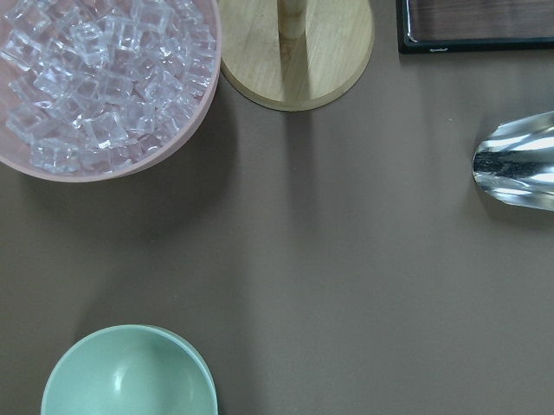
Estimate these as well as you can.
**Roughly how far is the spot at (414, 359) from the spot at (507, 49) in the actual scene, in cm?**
29.7

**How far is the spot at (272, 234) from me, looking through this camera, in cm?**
36.5

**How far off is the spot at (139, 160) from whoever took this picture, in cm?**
30.3

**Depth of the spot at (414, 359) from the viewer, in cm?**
35.7

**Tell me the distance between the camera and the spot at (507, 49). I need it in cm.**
37.1

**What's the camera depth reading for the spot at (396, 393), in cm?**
35.5

